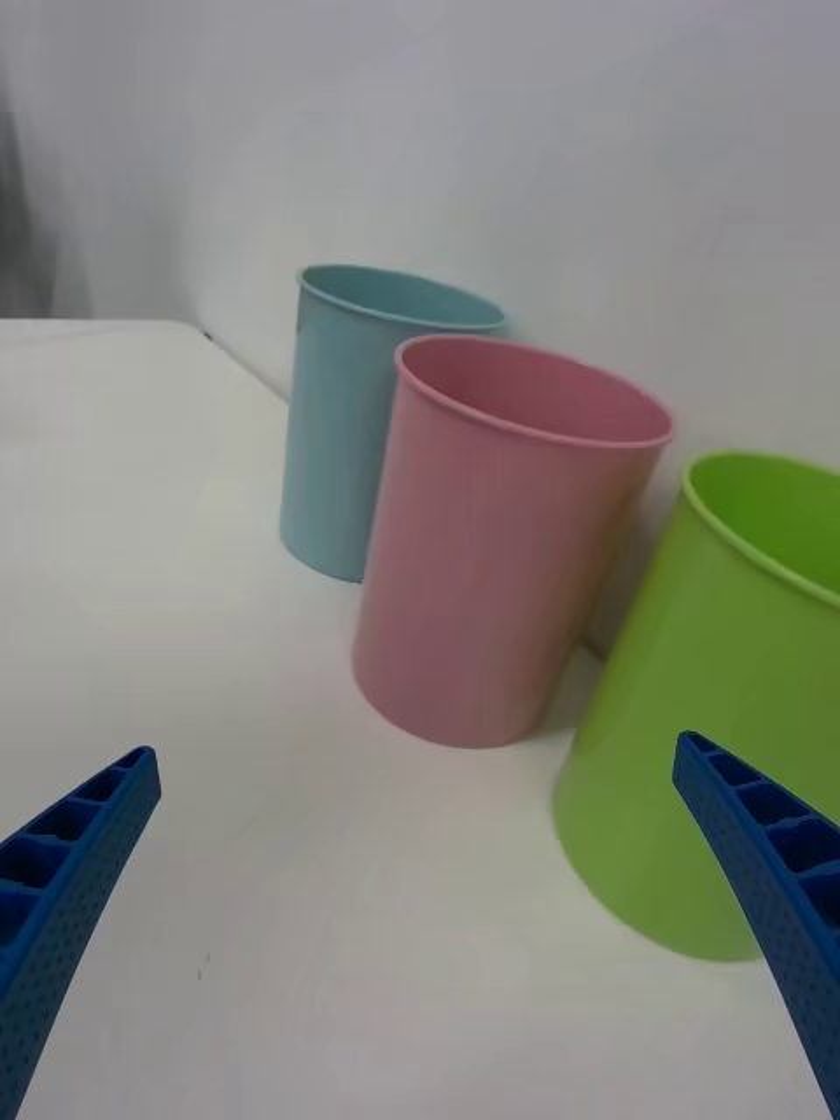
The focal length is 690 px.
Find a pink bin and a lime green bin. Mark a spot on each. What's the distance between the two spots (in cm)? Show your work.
Pink bin: pixel (499, 508), depth ~ 35.7 cm
Lime green bin: pixel (739, 620), depth ~ 27.5 cm
Difference across the image ~ 10.1 cm
Depth difference = 35.7 - 27.5 = 8.2 cm
Straight-line distance = sqrt(difference across the image**2 + depth difference**2) = sqrt(10.1**2 + 8.2**2) = 13.0 cm
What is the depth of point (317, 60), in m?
0.69
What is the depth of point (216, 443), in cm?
75.0
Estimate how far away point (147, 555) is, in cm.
55.5
